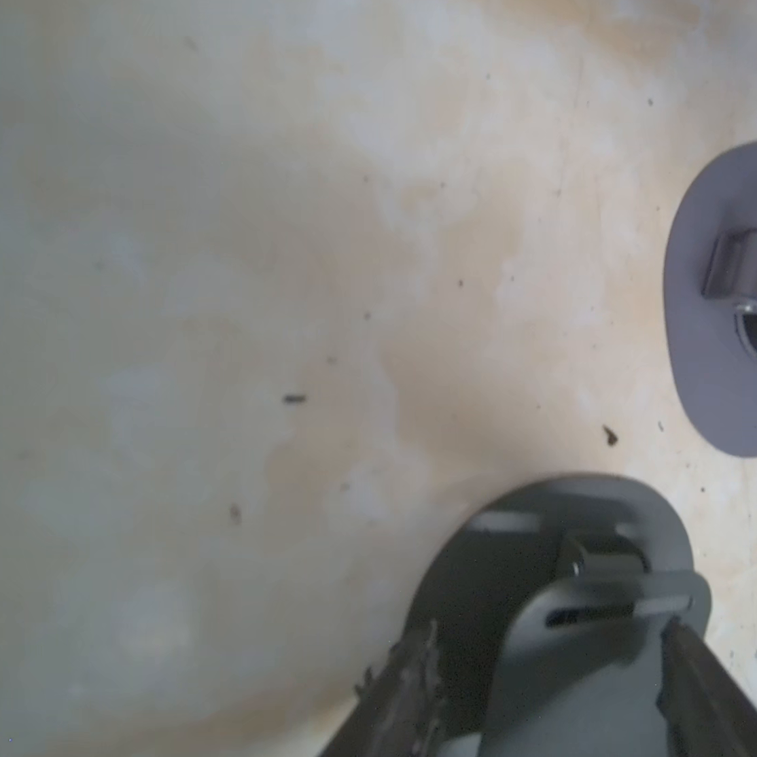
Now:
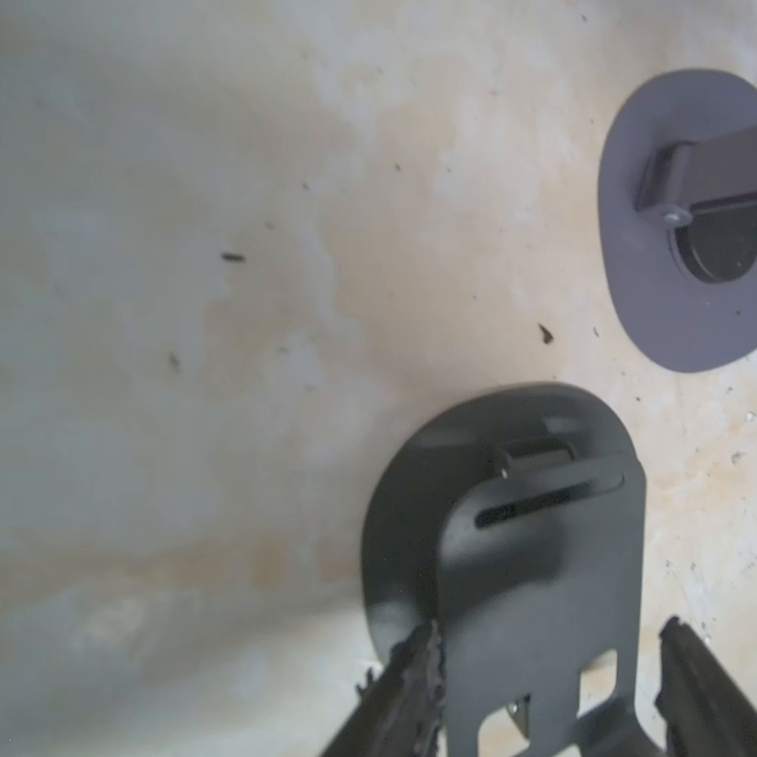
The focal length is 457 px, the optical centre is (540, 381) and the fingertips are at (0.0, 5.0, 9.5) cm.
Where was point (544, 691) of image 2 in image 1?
out of view
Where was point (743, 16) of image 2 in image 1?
out of view
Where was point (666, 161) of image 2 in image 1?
[737, 245]
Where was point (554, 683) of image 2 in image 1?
out of view
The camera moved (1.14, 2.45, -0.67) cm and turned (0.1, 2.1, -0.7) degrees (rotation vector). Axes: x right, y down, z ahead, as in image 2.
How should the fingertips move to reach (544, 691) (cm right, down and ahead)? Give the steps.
Match in image 1: out of view, so can't triangulate
Depth by eye ≈ 11.0 cm
Right of the camera ≈ 0.1 cm
Down from the camera ≈ 7.0 cm
Offset = (right, down, depth) - fingertips = (0.1, 7.0, 11.0) - (0.0, 5.0, 9.5) = (0.1, 2.0, 1.5) cm
Would the fingertips close on that exact spot? no
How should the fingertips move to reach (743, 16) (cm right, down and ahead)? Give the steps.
Match in image 1: out of view, so can't triangulate
Depth by eye ≈ 13.9 cm
Right of the camera ≈ 6.2 cm
Down from the camera ≈ -10.4 cm
Offset = (right, down, depth) - fingertips = (6.2, -10.4, 13.9) - (0.0, 5.0, 9.5) = (6.2, -15.4, 4.4) cm
Would the fingertips close on that exact spot? no
